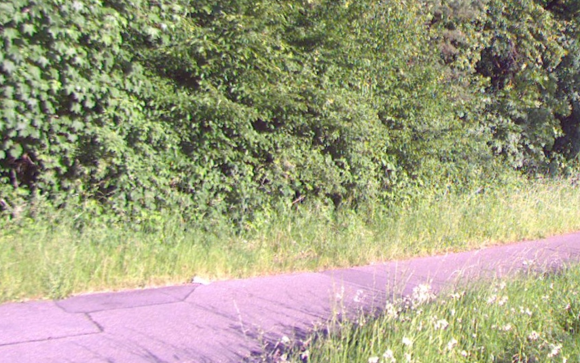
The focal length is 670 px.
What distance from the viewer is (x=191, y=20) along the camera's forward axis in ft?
30.8

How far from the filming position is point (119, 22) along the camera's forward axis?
9616 millimetres

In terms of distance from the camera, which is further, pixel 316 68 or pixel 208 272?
pixel 316 68

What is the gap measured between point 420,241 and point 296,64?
3.24m

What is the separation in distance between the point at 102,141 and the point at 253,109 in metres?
2.12

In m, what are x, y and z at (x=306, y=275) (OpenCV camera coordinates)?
(0.21, 1.07, 8.03)

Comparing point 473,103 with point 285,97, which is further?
point 473,103

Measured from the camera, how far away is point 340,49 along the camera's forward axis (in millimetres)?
11737

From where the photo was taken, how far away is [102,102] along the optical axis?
9993 mm

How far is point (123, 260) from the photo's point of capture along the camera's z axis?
7668 millimetres

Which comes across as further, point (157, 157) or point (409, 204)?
point (409, 204)

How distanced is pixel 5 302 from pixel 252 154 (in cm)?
467

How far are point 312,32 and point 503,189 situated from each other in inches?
287

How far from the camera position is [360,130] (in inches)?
426

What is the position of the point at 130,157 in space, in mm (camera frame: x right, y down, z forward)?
(-1967, -291, 8843)

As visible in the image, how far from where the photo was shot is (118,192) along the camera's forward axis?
29.8 ft

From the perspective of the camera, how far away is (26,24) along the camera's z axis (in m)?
7.74

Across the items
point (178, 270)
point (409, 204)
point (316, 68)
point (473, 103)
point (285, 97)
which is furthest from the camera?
point (473, 103)

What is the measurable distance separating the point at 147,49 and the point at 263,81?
6.20ft

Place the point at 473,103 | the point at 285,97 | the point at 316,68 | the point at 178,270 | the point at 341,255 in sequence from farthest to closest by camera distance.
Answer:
1. the point at 473,103
2. the point at 316,68
3. the point at 285,97
4. the point at 341,255
5. the point at 178,270

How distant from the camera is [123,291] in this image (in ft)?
22.8

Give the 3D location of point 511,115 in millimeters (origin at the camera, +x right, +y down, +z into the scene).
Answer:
(6198, -1775, 18190)

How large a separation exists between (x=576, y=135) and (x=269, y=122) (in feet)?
44.1
